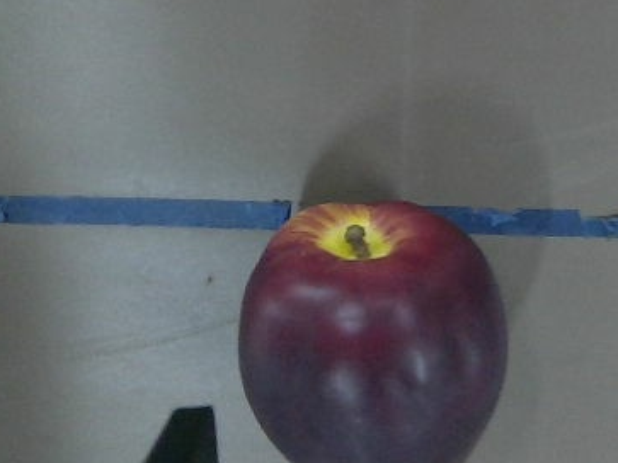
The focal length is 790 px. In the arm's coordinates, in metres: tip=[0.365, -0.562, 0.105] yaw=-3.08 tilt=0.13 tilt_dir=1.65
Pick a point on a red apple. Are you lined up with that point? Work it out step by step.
Red apple: pixel (373, 331)
Where the gripper would land: (438, 317)
Error right in the image ≈ -0.017 m
Error up in the image ≈ -0.002 m
Image right, in the arm's axes = (cos(yaw), sin(yaw)) = (cos(-3.08), sin(-3.08)) = (-0.998, -0.062)
Image up, in the arm's axes = (-sin(yaw), cos(yaw)) = (0.062, -0.998)
Move = error right × image right + error up × image up = -0.017 × (-0.998, -0.062) + (-0.002) × (0.062, -0.998) = (0.017, 0.003) m
Goal = tip + move = (0.365, -0.562) + (0.017, 0.003) = (0.382, -0.559) m
Length of the move = √(0.017² + 0.003²) = 0.017 m
Lined up (within 0.02 m)? 0.017 < 0.02, so yes
